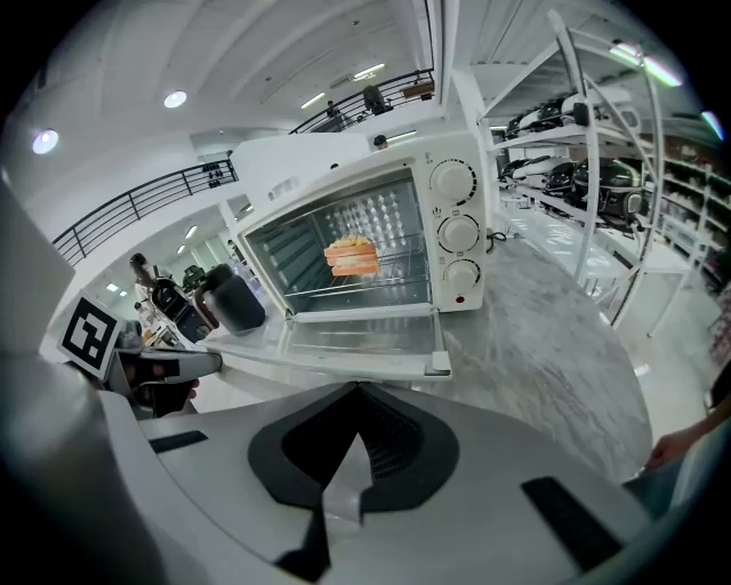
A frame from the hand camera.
Q: Tell me the distance from the viewpoint to the door @ (x=367, y=337). Report lengths in millimetres.
A: 314
Q: How much depth separates pixel (x=394, y=247) from pixel (x=267, y=160) in millimetres?
A: 2710
Q: Work out how far pixel (x=463, y=246) is from the door @ (x=367, y=337). Report lengths in millimetres.
A: 219
